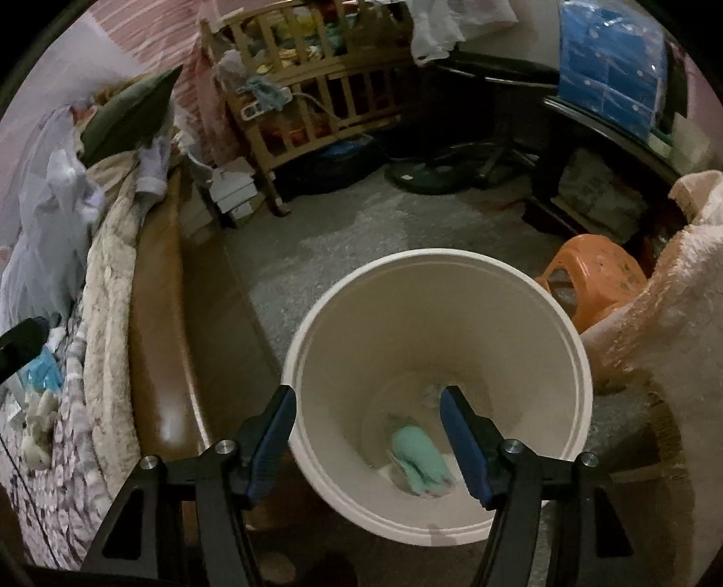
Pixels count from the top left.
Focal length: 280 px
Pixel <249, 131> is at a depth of 711 mm.
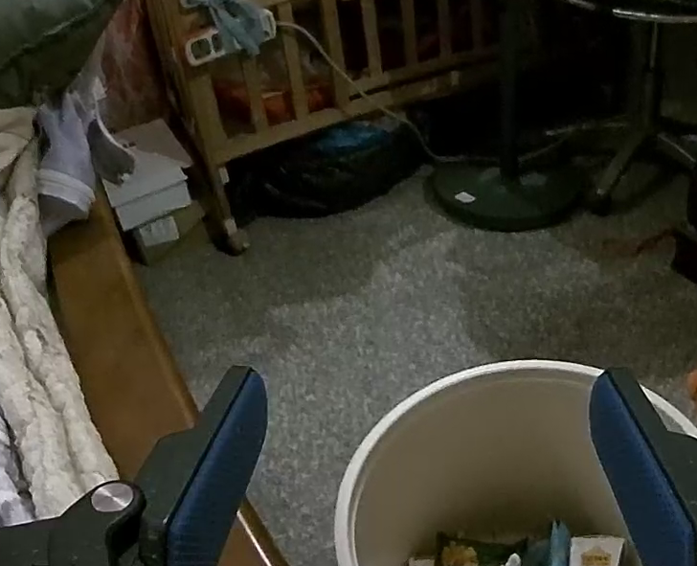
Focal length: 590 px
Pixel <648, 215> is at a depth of 1136 mm.
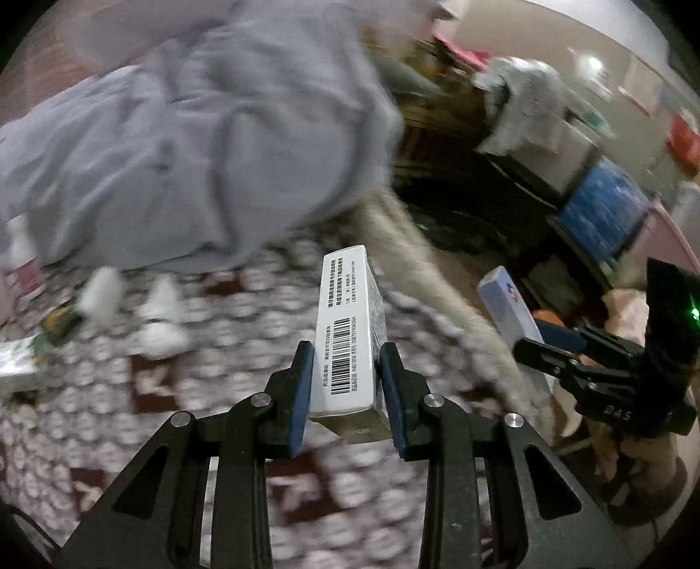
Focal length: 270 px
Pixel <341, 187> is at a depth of 277 mm.
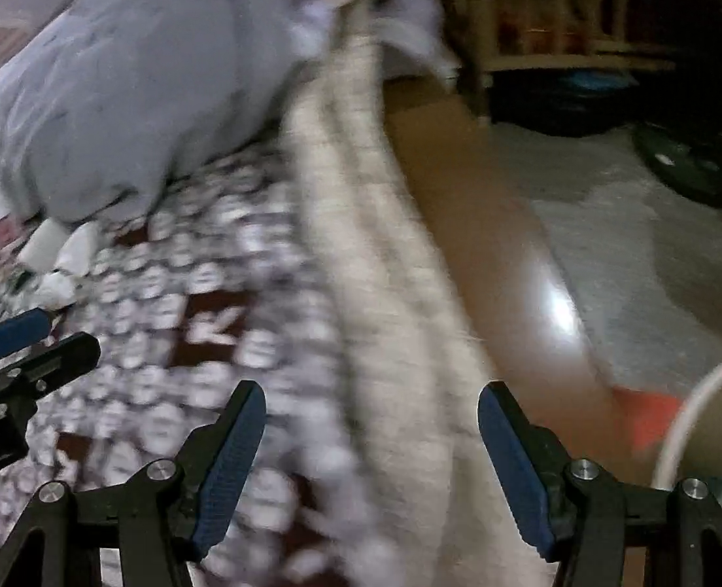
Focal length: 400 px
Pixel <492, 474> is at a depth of 123 mm.
